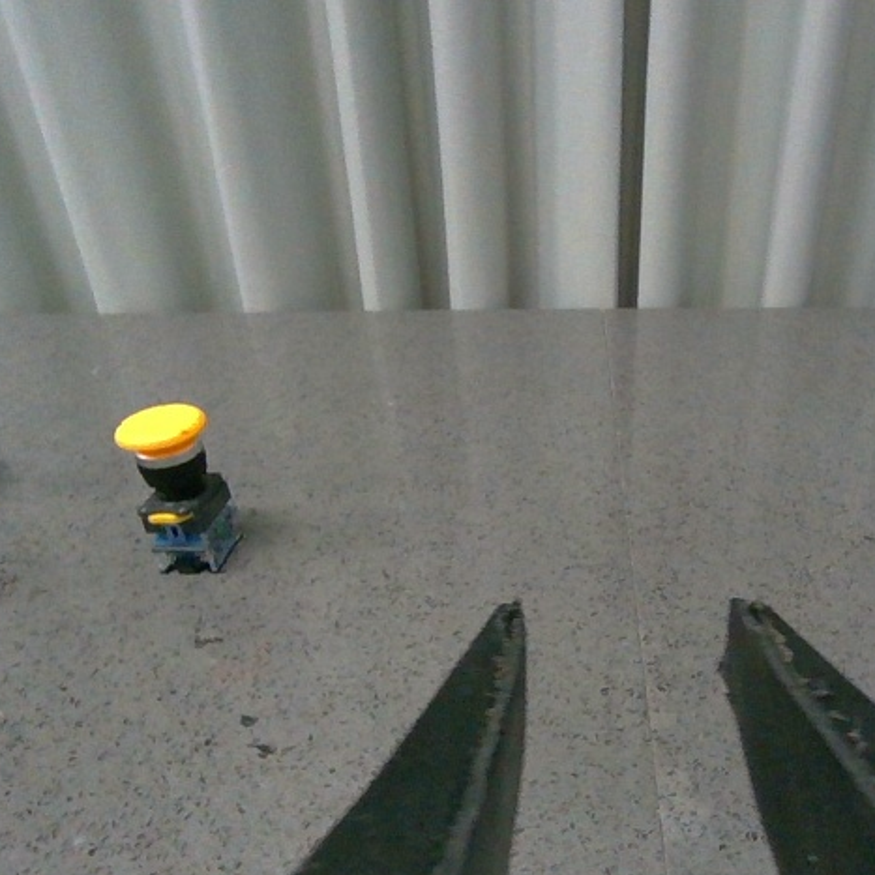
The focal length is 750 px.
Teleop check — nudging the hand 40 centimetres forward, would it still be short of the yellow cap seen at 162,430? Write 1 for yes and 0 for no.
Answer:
0
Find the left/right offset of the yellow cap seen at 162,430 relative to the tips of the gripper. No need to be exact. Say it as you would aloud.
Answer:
Eighteen centimetres to the left.
